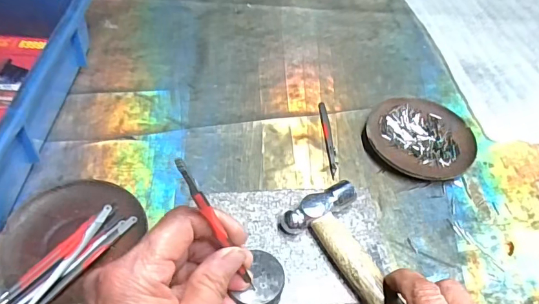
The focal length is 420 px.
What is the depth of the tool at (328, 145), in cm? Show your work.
Opposite edges: (321, 102), (334, 177)
Actual span parallel to the image plane ≈ 8.4 cm
Span in pixels = √((334 - 321)² + (177 - 102)²) = 76 px
Distance from the camera = focal length × actual span / span in pixels = 420 × 8.4 / 76 = 46.4 cm
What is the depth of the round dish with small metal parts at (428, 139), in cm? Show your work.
Opposite edges: (366, 139), (475, 139)
Actual span parallel to the image plane ≈ 12.1 cm
Span in pixels = 475 - 366 = 109 px
Distance from the camera = focal length × actual span / span in pixels = 420 × 12.1 / 109 = 46.6 cm
